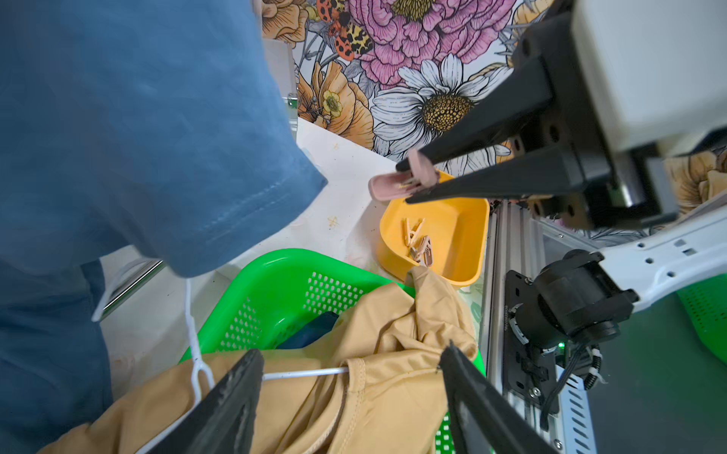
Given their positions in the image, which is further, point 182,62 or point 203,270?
point 203,270

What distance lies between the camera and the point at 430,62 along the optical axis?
1.721 ft

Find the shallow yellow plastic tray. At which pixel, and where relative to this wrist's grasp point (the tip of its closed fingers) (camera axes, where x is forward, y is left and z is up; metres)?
(464,236), offset (0.391, -0.207, 0.021)

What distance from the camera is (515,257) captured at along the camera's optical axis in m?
0.51

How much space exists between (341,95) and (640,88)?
65.9 cm

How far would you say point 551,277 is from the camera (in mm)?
317

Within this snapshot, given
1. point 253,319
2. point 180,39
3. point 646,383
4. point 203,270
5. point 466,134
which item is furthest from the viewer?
point 646,383

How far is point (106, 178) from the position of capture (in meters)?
0.08

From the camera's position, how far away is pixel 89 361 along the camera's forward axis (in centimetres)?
24.4

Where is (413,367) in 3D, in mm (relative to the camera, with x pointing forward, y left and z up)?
(225, -51, -122)

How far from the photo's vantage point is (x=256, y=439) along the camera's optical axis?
0.605 ft

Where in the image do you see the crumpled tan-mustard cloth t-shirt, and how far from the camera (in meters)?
[393,314], 0.255 meters

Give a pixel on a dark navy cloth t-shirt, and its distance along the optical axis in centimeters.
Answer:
(311, 329), 29.5 centimeters

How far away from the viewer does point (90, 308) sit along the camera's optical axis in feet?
0.85

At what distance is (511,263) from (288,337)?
42.3cm

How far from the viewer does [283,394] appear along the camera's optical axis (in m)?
0.21

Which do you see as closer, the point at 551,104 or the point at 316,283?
the point at 551,104

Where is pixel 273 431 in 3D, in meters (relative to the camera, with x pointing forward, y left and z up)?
(0.192, 0.062, -0.149)

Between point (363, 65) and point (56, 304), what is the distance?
2.020 ft

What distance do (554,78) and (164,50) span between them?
14.0 cm
